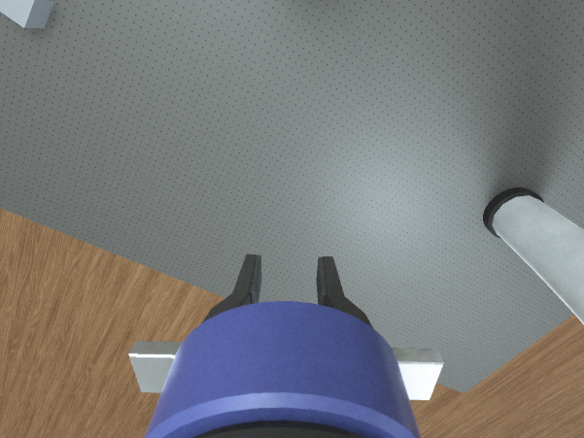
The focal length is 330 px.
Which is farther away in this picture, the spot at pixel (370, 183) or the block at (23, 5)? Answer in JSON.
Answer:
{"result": "spot at pixel (370, 183)"}
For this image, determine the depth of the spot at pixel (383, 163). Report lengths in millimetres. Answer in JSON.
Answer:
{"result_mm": 506}
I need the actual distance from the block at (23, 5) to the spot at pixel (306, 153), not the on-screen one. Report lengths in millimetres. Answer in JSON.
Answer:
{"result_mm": 371}
